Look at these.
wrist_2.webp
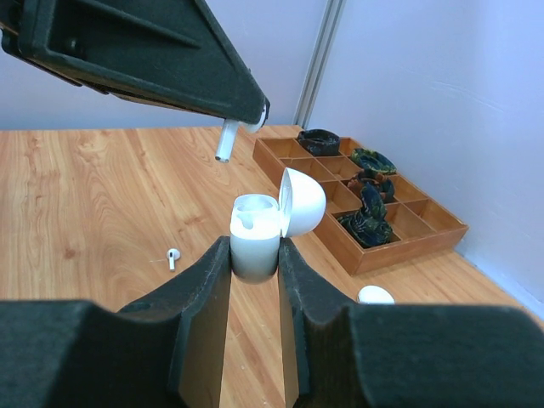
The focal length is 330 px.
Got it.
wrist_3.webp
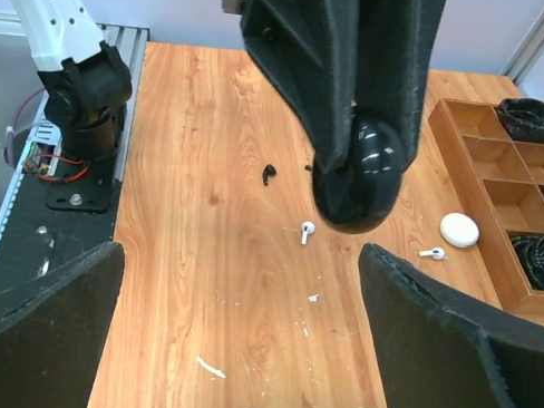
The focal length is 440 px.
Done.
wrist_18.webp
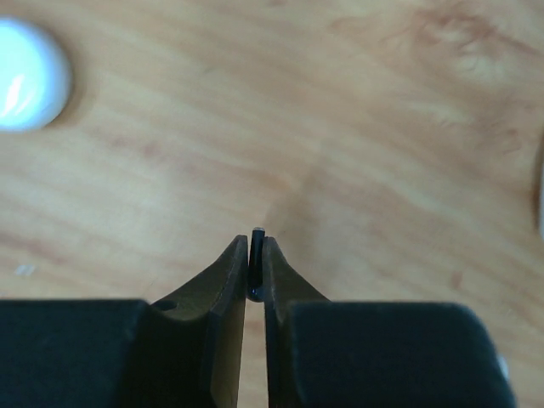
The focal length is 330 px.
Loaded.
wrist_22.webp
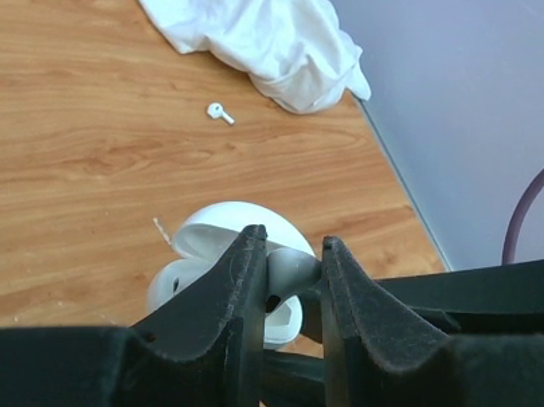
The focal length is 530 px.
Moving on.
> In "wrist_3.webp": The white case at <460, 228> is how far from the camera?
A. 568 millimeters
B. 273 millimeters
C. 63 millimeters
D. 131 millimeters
A.
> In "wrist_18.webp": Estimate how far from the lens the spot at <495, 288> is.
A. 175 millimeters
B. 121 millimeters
A.
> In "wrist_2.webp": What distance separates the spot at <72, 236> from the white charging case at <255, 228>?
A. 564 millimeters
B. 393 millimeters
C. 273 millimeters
B.
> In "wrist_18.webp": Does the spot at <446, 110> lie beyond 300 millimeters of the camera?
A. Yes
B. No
B.
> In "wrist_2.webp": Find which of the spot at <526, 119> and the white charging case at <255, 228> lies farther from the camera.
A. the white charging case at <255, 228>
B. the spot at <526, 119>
B.
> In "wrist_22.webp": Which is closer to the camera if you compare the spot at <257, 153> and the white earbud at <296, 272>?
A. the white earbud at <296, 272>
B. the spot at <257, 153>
A.
